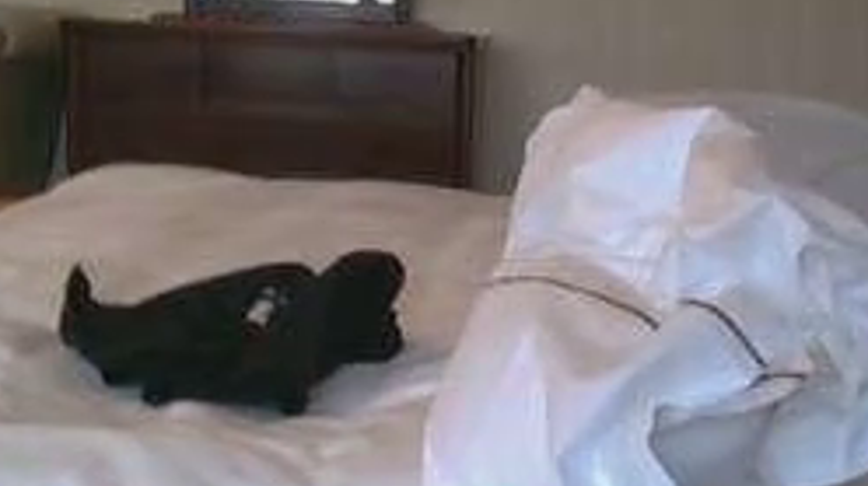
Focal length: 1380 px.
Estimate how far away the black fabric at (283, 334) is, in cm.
114.2
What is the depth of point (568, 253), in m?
0.978
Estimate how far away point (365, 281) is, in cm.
120.2
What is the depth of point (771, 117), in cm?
134.9
